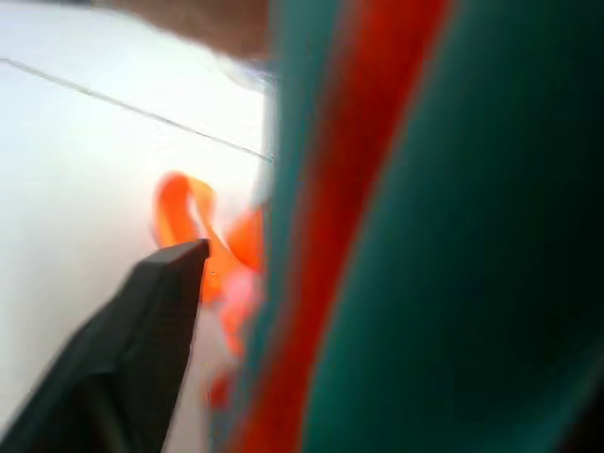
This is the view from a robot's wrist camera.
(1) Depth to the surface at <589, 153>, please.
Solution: 0.048 meters.
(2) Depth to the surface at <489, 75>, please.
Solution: 0.050 meters.
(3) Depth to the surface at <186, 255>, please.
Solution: 0.084 meters.
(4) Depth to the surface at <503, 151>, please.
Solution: 0.051 meters.
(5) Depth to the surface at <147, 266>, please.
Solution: 0.074 meters.
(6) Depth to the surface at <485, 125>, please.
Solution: 0.051 meters.
